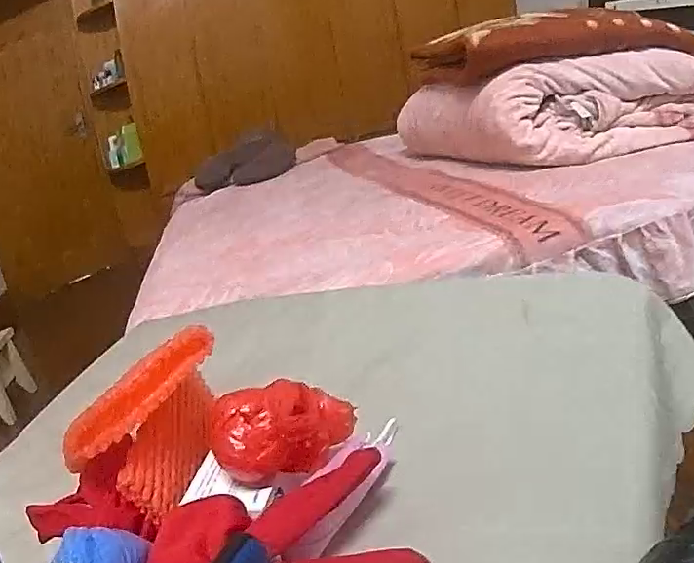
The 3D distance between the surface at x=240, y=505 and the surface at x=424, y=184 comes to 107 cm.
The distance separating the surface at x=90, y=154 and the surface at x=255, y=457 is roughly 374 cm.
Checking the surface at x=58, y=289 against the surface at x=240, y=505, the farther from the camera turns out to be the surface at x=58, y=289.
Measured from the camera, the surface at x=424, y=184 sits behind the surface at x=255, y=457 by 98 cm.
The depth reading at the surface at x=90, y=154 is 352 cm.
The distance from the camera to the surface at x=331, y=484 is 27 cm.
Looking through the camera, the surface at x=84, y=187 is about 357 cm away.
